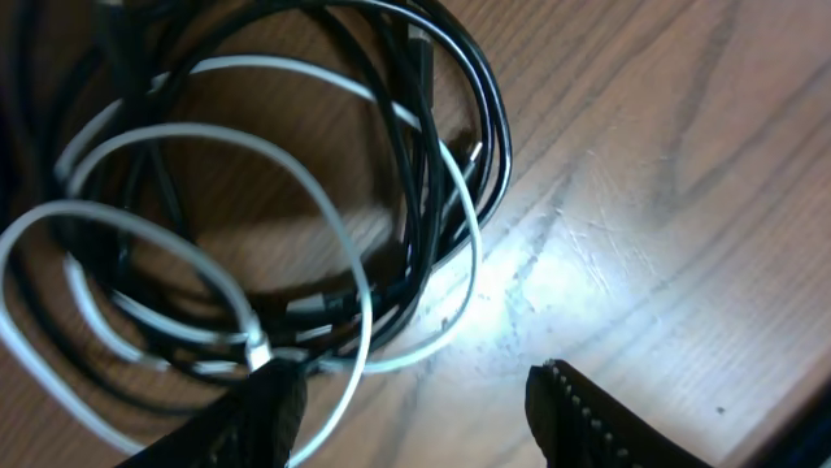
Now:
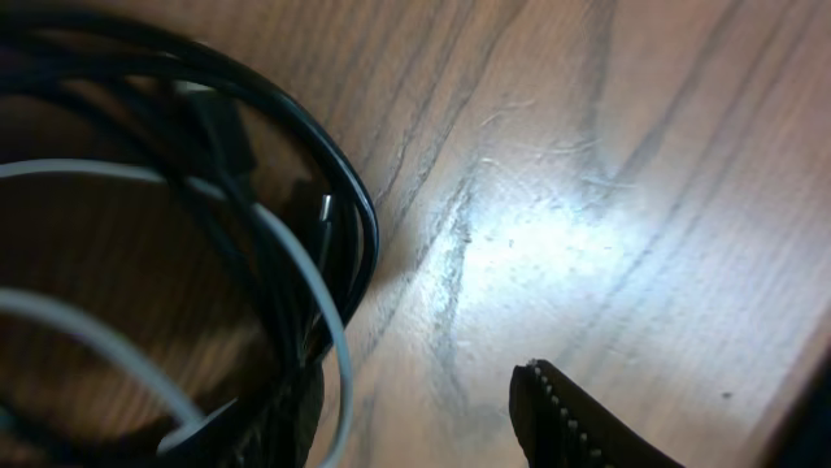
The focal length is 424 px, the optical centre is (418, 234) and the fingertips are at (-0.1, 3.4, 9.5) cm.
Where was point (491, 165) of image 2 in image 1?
[593, 158]
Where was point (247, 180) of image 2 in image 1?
[432, 115]
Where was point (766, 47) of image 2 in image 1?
[820, 126]
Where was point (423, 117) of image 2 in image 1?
[556, 107]
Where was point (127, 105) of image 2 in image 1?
[379, 32]
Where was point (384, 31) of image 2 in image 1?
[547, 35]
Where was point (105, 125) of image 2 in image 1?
[343, 46]
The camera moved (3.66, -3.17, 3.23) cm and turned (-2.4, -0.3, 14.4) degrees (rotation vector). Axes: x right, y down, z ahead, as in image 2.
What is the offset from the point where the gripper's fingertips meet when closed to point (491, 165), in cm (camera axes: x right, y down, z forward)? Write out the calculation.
Match in image 1: (593, 158)
Lens distortion: small
Without the rotation = (593, 158) rotated by (2.4, 0.3, -14.4) degrees = (570, 97)
Disparity in x = 570 - 491 = 79 px
Pixels from centre = 570 - 418 = 152 px
Depth = (focal length * move right - pixels from centre * move ahead) / disparity = (424 * 3.66 - 152 * 3.23) / 79 = (1551.84 - 490.96) / 79 = 1060.88 / 79 = 13.4 cm
Right of the camera = (x - centre x) * depth / focal length = (491 - 418) * 13.4 / 424 = 2.3 cm
Down from the camera = (y - centre y) * depth / focal length = (165 - 234) * 13.4 / 424 = -2.2 cm
From the fingertips = (right, down, depth) - fingertips = (2.3, -2.2, 13.4) - (-0.1, 3.4, 9.5) = (2.4, -5.6, 3.9) cm
Would the fingertips close on that exact spot? no
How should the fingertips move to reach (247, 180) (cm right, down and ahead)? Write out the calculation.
Match in image 1: (432, 115)
Lens distortion: small
Without the rotation = (432, 115) rotated by (2.4, 0.3, -14.4) degrees = (402, 96)
Disparity in x = 402 - 247 = 155 px
Pixels from centre = 402 - 418 = -16 px
Depth = (focal length * move right - pixels from centre * move ahead) / disparity = (424 * 3.66 - (-16) * 3.23) / 155 = (1551.84 - (-51.68)) / 155 = 1603.52 / 155 = 10.3 cm
Right of the camera = (x - centre x) * depth / focal length = (247 - 418) * 10.3 / 424 = -4.2 cm
Down from the camera = (y - centre y) * depth / focal length = (180 - 234) * 10.3 / 424 = -1.3 cm
From the fingertips = (right, down, depth) - fingertips = (-4.2, -1.3, 10.3) - (-0.1, 3.4, 9.5) = (-4.1, -4.7, 0.8) cm
Would the fingertips close on that exact spot? no
